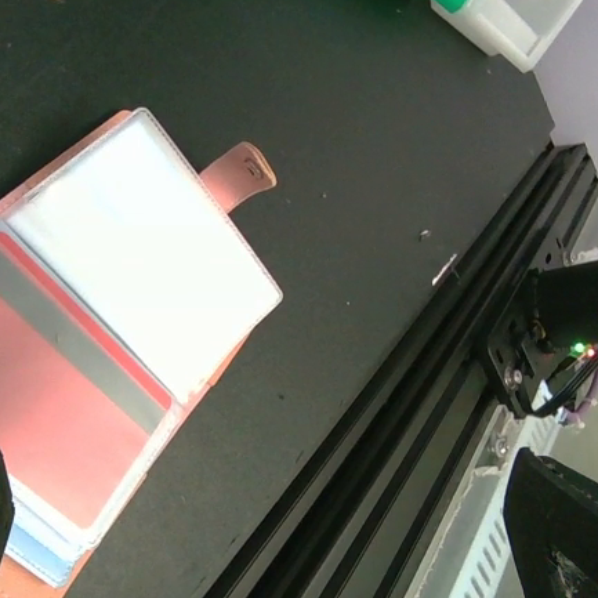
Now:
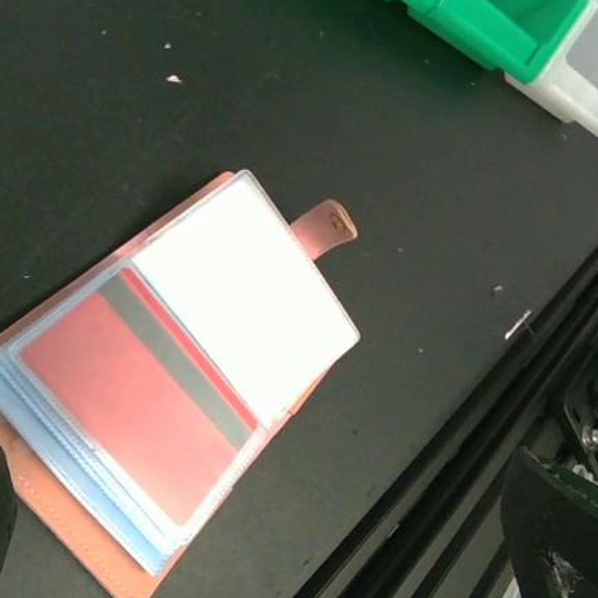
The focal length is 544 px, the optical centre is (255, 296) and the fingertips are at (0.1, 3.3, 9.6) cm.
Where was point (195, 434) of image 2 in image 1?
[99, 423]
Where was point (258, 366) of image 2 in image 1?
[170, 337]
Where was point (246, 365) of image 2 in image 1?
[156, 337]
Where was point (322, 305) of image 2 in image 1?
[239, 264]
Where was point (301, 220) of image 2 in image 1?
[212, 167]
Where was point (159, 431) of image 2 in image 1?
[54, 424]
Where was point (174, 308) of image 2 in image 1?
[67, 277]
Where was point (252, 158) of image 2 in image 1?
[153, 92]
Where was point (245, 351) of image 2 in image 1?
[153, 321]
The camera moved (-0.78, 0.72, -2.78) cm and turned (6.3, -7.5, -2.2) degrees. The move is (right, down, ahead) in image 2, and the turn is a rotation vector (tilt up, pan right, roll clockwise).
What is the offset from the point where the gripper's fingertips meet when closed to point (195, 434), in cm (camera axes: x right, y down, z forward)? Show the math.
Same point in image 1: (99, 423)
Lens distortion: small
Without the rotation = (99, 423) rotated by (-6.3, 7.5, 2.2) degrees = (164, 478)
Shift in y = 478 − 434 = 44 px
Pixels from centre = 478 − 296 = 182 px
Depth = (focal length × move down − pixels from centre × move ahead) ÷ shift = (544 × 0.72 − 182 × (-2.78)) ÷ 44 = (391.68 − (-505.96)) ÷ 44 = 897.64 ÷ 44 = 20.4 cm
Right of the camera = (x − centre x) × depth ÷ focal length = (195 − 255) × 20.4 ÷ 544 = -2.2 cm
Down from the camera = (y − centre y) × depth ÷ focal length = (434 − 296) × 20.4 ÷ 544 = 5.2 cm
From the fingertips = (right, down, depth) − fingertips = (-2.2, 5.2, 20.4) − (0.1, 3.3, 9.6) = (-2.3, 1.9, 10.8) cm
Between the fingers? no
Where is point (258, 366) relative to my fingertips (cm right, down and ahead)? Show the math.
Same point in image 1: (170, 337)
Lens distortion: small
Without the rotation = (170, 337) rotated by (-6.3, 7.5, 2.2) degrees = (239, 395)
Shift in y = 395 − 366 = 29 px
Pixels from centre = 395 − 296 = 99 px
Depth = (focal length × move down − pixels from centre × move ahead) ÷ shift = (544 × 0.72 − 99 × (-2.78)) ÷ 29 = (391.68 − (-275.22)) ÷ 29 = 666.9 ÷ 29 = 23.0 cm
Right of the camera = (x − centre x) × depth ÷ focal length = (258 − 255) × 23.0 ÷ 544 = 0.1 cm
Down from the camera = (y − centre y) × depth ÷ focal length = (366 − 296) × 23.0 ÷ 544 = 3.0 cm
From the fingertips = (right, down, depth) − fingertips = (0.1, 3.0, 23.0) − (0.1, 3.3, 9.6) = (0.0, -0.3, 13.4) cm
Between the fingers? no
